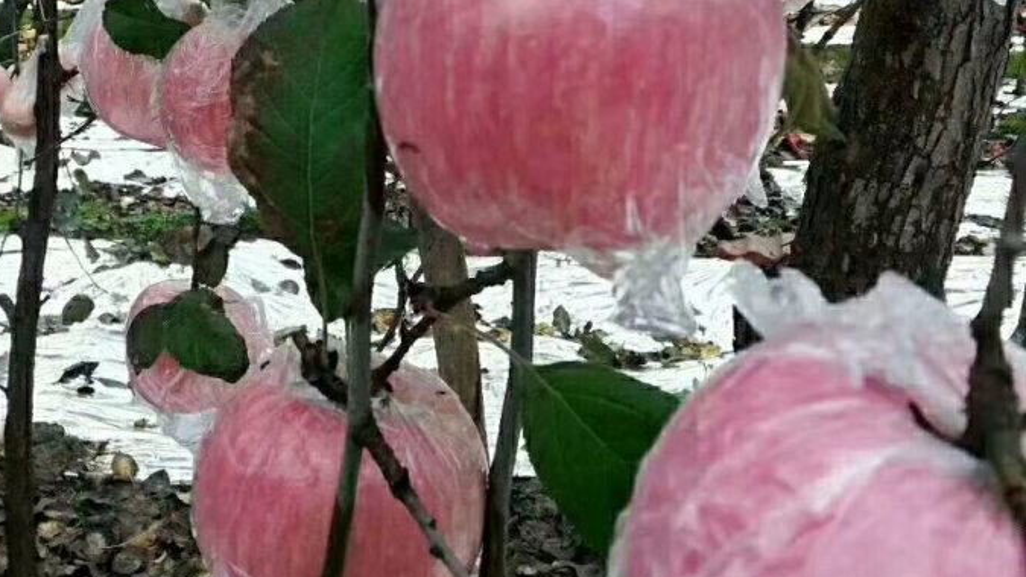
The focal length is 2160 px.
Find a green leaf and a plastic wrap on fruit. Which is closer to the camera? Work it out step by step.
Green leaf: pixel (306, 135), depth ≈ 54.3 cm
Plastic wrap on fruit: pixel (573, 53), depth ≈ 41.2 cm
Comparison: 41.2 < 54.3
Closer: plastic wrap on fruit
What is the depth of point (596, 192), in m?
0.419
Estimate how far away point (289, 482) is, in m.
0.563
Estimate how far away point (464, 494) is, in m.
0.577
